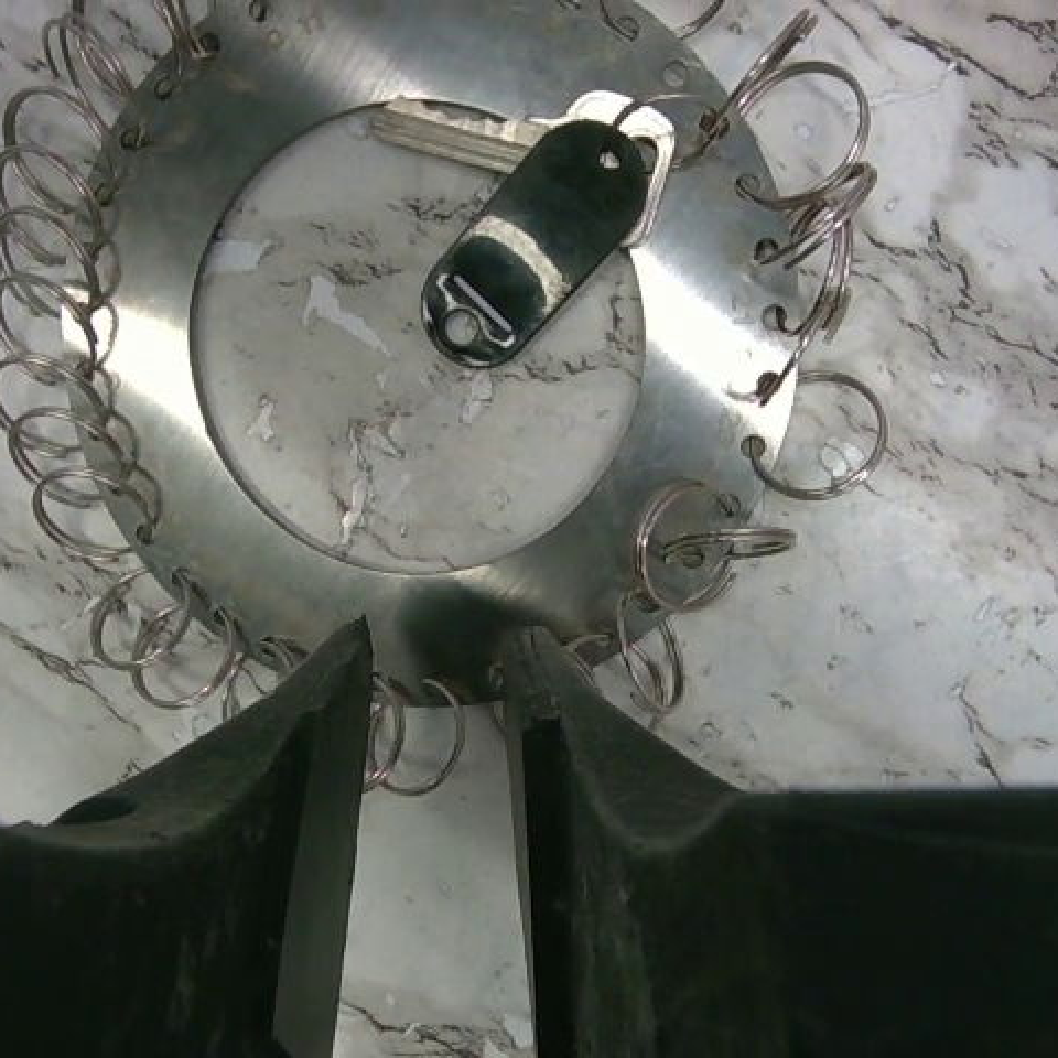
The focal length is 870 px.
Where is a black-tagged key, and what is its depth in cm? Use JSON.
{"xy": [534, 232], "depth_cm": 15.3}
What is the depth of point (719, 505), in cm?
16.0
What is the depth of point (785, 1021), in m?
0.034
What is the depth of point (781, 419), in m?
0.156
